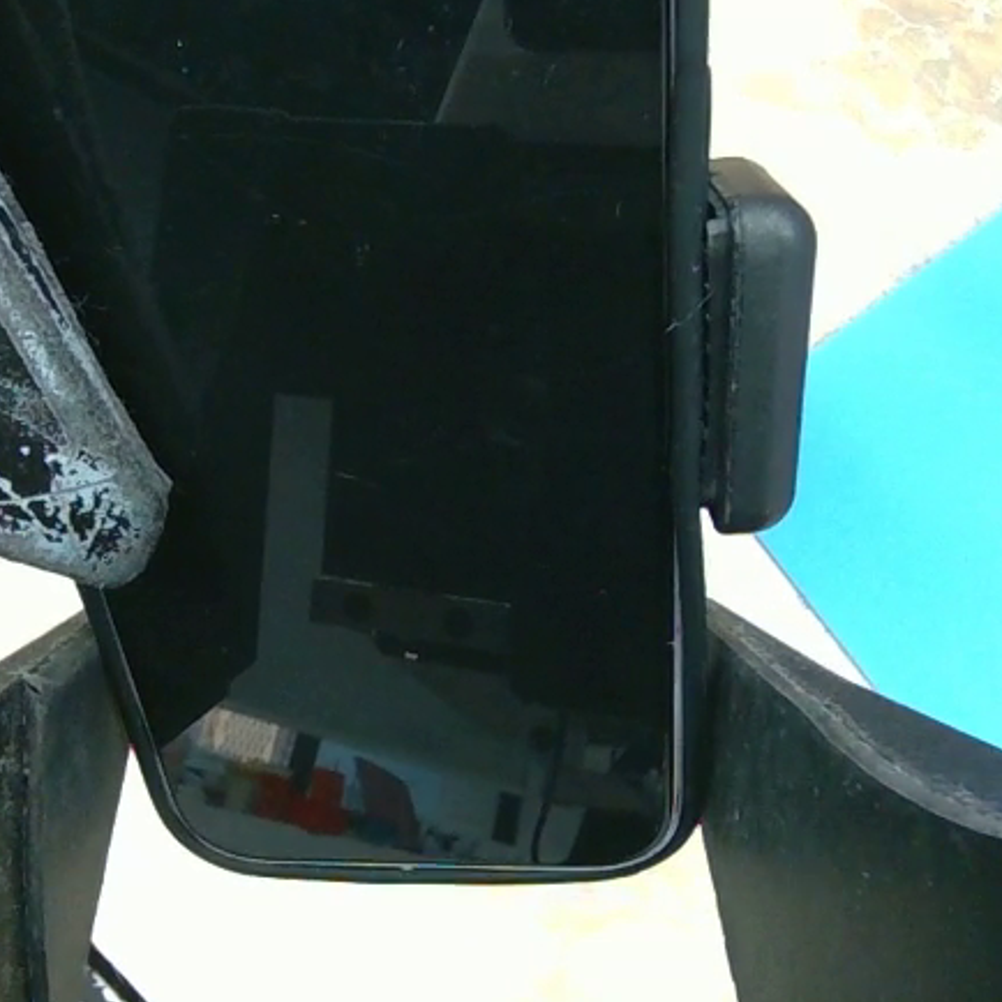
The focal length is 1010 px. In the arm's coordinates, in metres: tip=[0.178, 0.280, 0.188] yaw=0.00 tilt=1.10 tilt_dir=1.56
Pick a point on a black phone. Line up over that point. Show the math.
Black phone: pixel (402, 118)
Spot straight below the gripper: (407, 617)
Offset right in the image ~ -0.001 m
Offset up in the image ~ 0.039 m
Image right, in the arm's axes = (cos(yaw), sin(yaw)) = (cos(0.00), sin(0.00)) = (1.000, 0.000)
Image up, in the arm's axes = (-sin(yaw), cos(yaw)) = (0.000, 1.000)
Move = offset right * image right + offset up * image up = -0.001 * (1.000, 0.000) + 0.039 * (0.000, 1.000) = (-0.001, 0.039) m
Target = tip + move = (0.178, 0.280) + (-0.001, 0.039) = (0.177, 0.319) m
Length of the move = sqrt((-0.001)**2 + 0.039**2) = 0.039 m
Lined up before moving (within 0.02 m)? 0.039 >= 0.02, so no
